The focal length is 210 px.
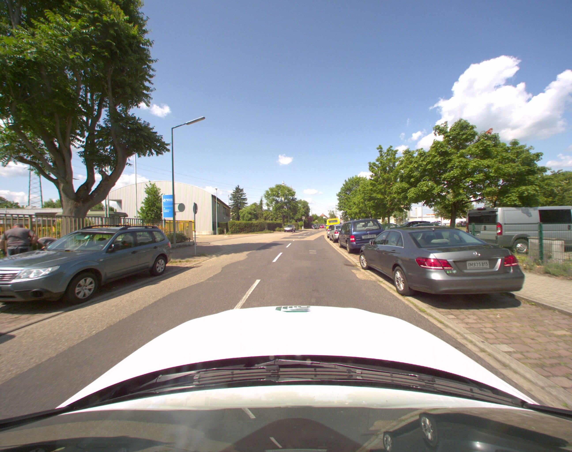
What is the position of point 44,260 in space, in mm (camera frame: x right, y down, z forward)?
(-4896, 705, 4272)

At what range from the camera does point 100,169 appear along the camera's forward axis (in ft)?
34.6

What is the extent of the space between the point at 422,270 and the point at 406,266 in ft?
1.56

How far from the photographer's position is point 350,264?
8.73 meters

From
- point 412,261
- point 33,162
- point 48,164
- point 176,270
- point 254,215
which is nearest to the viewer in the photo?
point 412,261

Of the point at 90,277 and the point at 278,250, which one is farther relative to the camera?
the point at 278,250

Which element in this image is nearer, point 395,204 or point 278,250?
point 278,250

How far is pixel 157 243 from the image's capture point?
23.7 ft

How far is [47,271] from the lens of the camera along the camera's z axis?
425 centimetres

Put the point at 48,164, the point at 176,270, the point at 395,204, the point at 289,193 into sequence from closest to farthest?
the point at 176,270
the point at 48,164
the point at 395,204
the point at 289,193

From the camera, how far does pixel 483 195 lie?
1056cm

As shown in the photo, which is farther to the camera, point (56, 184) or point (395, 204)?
point (395, 204)

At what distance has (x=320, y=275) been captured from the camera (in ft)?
21.1

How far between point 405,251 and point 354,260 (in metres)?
4.80

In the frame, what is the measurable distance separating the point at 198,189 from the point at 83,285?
36.0 m

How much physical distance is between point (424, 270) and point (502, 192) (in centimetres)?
1062

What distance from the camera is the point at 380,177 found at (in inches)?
811

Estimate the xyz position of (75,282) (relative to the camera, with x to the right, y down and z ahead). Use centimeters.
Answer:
(-459, 122, 459)

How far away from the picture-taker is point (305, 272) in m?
6.64

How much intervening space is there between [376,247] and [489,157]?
9.29 m

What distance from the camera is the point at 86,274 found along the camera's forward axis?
15.7 ft

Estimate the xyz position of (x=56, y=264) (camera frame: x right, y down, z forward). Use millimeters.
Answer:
(-4676, 780, 4287)

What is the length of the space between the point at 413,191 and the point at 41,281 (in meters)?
14.7
